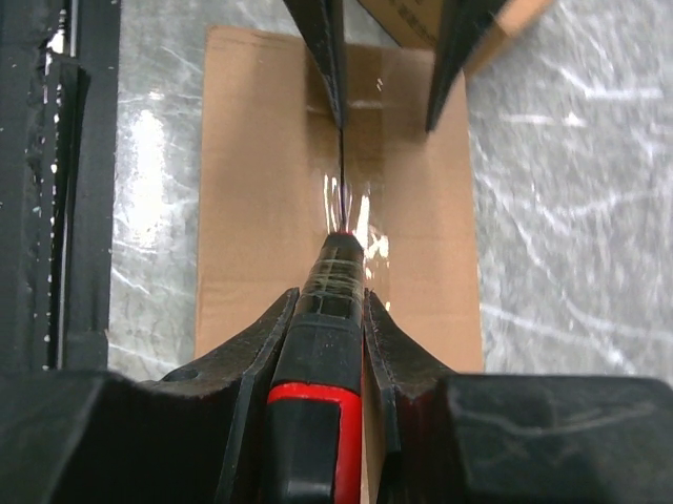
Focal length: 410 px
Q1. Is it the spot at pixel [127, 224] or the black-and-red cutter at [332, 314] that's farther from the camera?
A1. spot at pixel [127, 224]

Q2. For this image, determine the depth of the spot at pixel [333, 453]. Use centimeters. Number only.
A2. 7.1

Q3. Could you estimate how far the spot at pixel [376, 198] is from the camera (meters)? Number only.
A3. 0.240

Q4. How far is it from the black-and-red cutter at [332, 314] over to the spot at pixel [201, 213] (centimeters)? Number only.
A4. 13.7

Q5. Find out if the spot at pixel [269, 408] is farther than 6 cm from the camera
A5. Yes.

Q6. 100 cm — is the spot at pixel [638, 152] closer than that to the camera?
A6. Yes.

